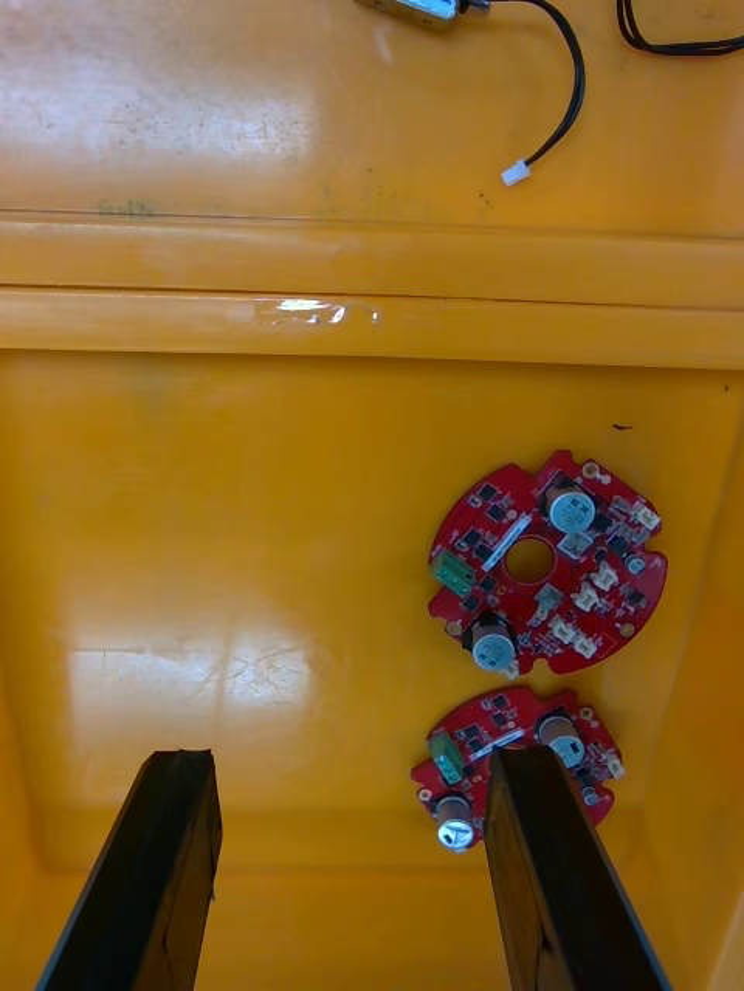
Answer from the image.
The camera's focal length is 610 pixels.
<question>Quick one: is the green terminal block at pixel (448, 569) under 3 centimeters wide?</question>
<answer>yep</answer>
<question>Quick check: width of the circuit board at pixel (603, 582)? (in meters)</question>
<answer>0.09 meters</answer>
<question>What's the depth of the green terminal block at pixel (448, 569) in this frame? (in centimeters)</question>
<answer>23 centimeters</answer>
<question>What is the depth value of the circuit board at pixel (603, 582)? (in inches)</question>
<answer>9 inches</answer>
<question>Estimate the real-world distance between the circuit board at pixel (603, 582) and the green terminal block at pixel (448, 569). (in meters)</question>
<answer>0.06 meters</answer>
